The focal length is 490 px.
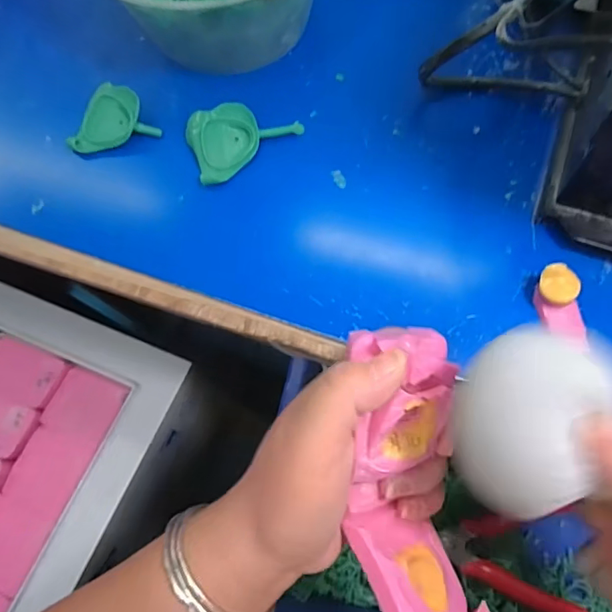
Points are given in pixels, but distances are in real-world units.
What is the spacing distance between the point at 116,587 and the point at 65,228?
20.4 cm

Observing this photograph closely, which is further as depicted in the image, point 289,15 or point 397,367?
point 289,15

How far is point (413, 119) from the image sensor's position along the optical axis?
0.32 meters

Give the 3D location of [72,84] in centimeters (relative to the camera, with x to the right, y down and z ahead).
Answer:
(-16.7, -16.1, 35.6)

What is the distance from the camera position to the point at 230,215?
303mm

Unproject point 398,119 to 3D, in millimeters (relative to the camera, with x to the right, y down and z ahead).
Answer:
(63, -127, 319)

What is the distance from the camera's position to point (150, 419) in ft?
1.41

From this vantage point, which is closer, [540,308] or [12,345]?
[540,308]

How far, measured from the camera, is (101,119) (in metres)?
0.33

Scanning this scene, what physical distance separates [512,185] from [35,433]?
0.44 m

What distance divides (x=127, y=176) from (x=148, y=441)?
0.22 m

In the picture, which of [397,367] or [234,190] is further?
[234,190]

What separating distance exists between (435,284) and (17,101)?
0.32 meters

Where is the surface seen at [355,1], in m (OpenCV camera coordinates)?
(0.039, -0.237, 0.362)

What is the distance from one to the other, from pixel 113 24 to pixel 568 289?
37.6cm

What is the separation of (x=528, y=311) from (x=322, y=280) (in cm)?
11.8

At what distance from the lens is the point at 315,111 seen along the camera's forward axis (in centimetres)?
32.6

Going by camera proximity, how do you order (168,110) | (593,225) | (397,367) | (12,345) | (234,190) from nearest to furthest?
(397,367)
(593,225)
(234,190)
(168,110)
(12,345)

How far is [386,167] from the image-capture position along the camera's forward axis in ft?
1.01

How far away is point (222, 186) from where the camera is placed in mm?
310

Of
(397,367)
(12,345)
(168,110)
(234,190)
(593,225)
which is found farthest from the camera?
(12,345)

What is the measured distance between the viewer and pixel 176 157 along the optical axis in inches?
12.65

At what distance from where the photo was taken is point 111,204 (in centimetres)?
31.8
